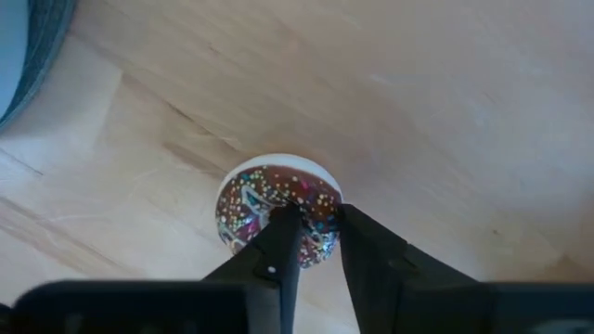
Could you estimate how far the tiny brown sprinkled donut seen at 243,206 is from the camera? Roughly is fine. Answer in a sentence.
The camera is separated from the tiny brown sprinkled donut seen at 243,206 by 111 mm.
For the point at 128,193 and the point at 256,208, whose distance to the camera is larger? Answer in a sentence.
Of the two, the point at 128,193 and the point at 256,208, the farther is the point at 128,193.
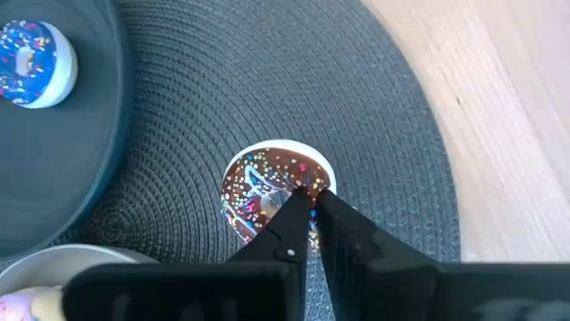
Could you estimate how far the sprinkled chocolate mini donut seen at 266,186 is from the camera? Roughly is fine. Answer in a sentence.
The camera is separated from the sprinkled chocolate mini donut seen at 266,186 by 109 mm.
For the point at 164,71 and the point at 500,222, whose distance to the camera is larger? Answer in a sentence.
Of the two, the point at 164,71 and the point at 500,222, the farther is the point at 164,71.
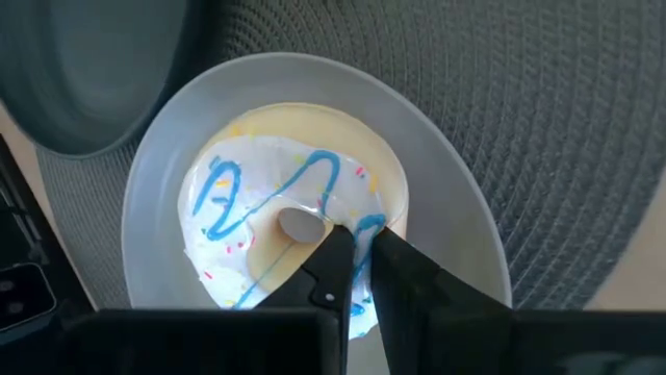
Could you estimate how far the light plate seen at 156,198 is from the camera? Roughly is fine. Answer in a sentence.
The camera is separated from the light plate seen at 156,198 by 194 mm.
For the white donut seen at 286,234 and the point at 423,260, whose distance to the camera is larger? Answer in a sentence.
Of the two, the white donut seen at 286,234 and the point at 423,260, the farther is the white donut seen at 286,234.
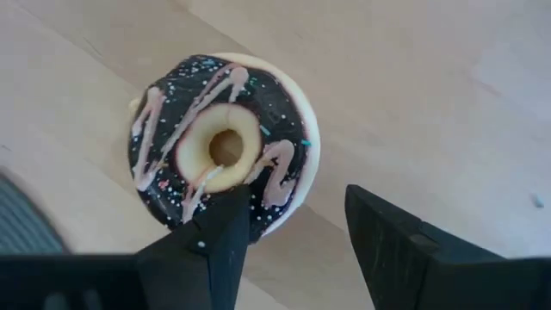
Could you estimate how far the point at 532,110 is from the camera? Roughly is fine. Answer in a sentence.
The camera is separated from the point at 532,110 by 132 mm.
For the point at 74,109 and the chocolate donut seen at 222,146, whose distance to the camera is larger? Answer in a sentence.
Of the two, the point at 74,109 and the chocolate donut seen at 222,146, the farther is the point at 74,109.
